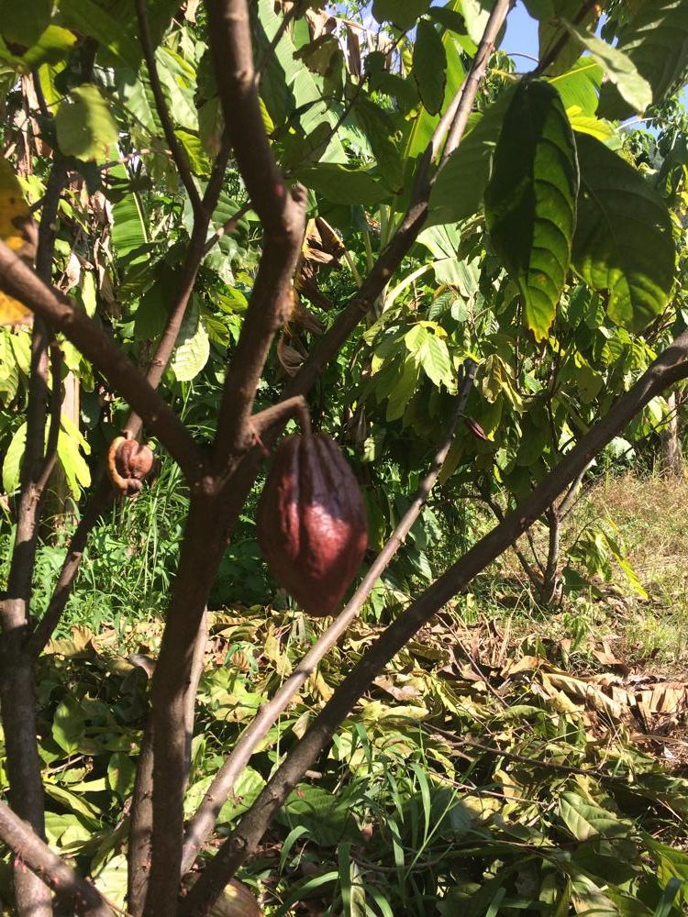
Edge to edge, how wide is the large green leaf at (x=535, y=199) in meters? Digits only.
0.08
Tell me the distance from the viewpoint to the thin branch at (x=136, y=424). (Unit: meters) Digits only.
1.60
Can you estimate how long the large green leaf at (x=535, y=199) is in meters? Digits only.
0.22
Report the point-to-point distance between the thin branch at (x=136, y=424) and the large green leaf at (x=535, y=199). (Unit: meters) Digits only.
0.71
